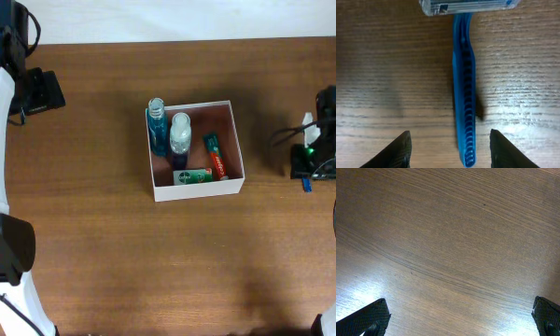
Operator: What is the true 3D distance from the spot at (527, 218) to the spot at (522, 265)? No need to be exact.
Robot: About 9 centimeters.
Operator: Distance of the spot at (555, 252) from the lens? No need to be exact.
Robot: Its depth is about 27 centimeters.
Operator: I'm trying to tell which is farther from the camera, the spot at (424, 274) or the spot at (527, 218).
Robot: The spot at (424, 274), by depth.
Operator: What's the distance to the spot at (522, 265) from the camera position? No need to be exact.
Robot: The spot at (522, 265) sits about 29 centimeters away.
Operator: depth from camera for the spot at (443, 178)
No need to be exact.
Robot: Around 29 centimeters.
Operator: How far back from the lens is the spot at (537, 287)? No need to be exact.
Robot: It's roughly 29 centimeters from the lens.
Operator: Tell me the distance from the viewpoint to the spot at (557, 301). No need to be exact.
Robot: Roughly 29 centimeters.
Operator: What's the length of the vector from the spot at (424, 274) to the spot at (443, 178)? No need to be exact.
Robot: Just about 20 centimeters.
